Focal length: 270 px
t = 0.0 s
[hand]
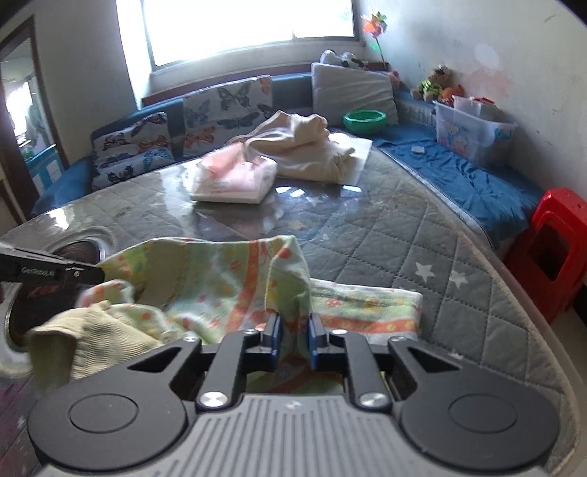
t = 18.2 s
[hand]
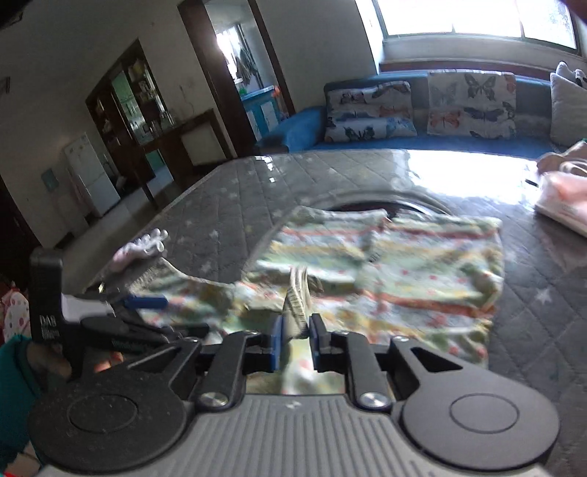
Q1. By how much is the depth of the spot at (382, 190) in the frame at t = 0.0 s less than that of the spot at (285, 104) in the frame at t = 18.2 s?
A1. 1776 mm

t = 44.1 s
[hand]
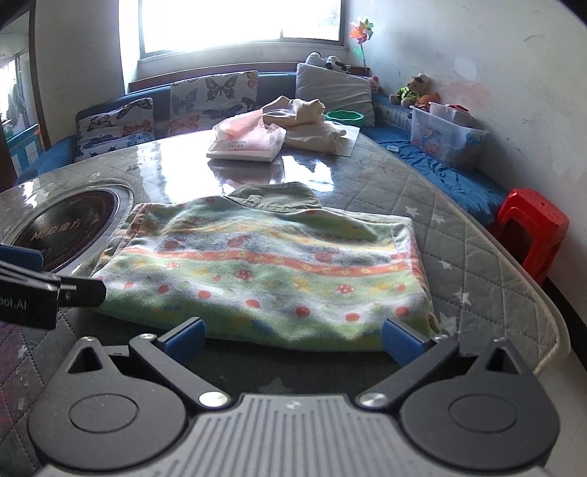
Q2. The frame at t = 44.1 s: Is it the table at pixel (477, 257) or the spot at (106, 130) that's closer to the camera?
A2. the table at pixel (477, 257)

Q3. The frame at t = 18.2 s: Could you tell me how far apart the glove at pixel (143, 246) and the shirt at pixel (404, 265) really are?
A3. 521 mm

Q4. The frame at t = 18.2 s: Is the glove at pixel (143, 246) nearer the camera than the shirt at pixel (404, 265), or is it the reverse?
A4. the shirt

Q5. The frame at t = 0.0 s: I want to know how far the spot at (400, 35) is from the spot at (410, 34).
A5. 143 mm

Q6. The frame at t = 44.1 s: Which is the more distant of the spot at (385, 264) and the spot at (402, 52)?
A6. the spot at (402, 52)

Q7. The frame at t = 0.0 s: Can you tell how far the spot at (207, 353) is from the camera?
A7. 83 mm

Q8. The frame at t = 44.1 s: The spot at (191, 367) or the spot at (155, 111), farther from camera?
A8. the spot at (155, 111)

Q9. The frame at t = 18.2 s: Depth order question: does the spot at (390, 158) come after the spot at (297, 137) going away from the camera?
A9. no

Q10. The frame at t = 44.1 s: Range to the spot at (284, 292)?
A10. 196 mm

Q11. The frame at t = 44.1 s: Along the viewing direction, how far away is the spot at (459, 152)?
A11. 1188 mm

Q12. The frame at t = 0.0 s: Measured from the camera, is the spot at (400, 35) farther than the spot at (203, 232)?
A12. yes

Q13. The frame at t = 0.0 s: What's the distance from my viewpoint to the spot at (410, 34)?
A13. 1425 mm

